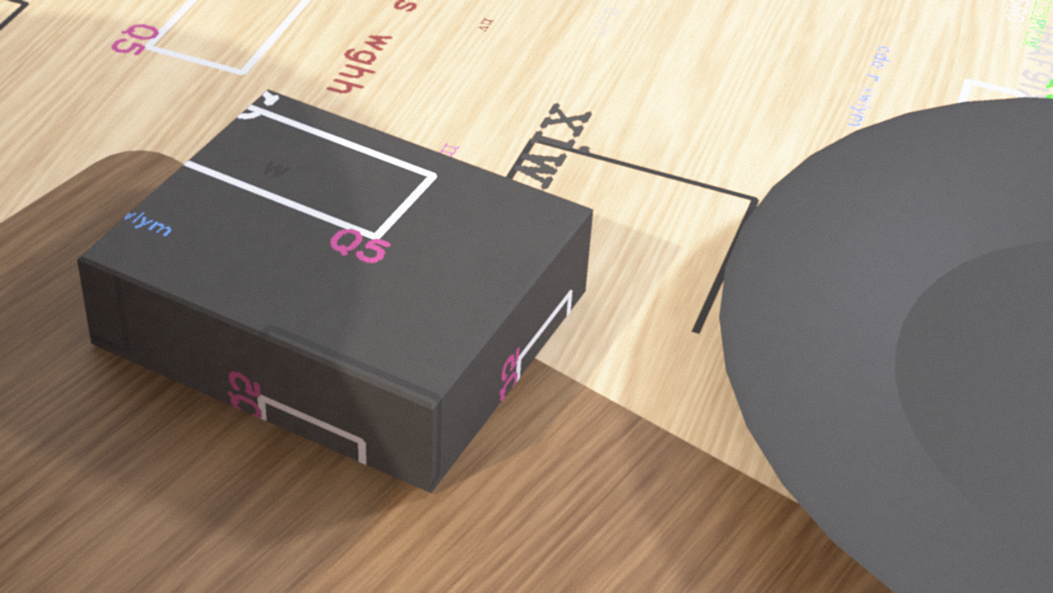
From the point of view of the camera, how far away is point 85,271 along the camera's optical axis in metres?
0.38

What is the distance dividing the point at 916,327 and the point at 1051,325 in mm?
32

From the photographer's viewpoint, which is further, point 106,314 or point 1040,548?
point 106,314

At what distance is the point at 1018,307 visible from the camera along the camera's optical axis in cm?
41.4

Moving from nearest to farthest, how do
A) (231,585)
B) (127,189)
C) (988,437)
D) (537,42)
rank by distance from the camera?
(231,585) < (988,437) < (127,189) < (537,42)

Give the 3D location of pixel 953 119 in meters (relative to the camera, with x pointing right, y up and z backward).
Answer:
(0.108, 0.045, -0.446)

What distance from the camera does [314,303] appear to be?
0.37m

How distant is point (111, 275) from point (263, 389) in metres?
0.04

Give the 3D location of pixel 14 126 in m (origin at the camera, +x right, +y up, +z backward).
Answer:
(-0.132, 0.044, -0.454)

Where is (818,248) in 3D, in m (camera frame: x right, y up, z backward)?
(0.068, 0.011, -0.412)

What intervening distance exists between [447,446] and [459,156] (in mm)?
111

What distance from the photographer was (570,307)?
409 millimetres

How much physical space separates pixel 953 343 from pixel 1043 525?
2.16 inches

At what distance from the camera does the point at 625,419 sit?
1.268 ft

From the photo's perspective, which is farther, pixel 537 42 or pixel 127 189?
pixel 537 42

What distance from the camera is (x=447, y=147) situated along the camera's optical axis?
1.498 feet

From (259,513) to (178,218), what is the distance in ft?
0.23

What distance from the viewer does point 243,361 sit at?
37.1 cm

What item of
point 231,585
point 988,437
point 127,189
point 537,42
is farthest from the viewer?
point 537,42

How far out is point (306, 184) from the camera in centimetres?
39.9

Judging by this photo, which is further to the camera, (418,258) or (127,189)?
(127,189)

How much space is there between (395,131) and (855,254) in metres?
0.12

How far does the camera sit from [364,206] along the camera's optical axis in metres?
0.39
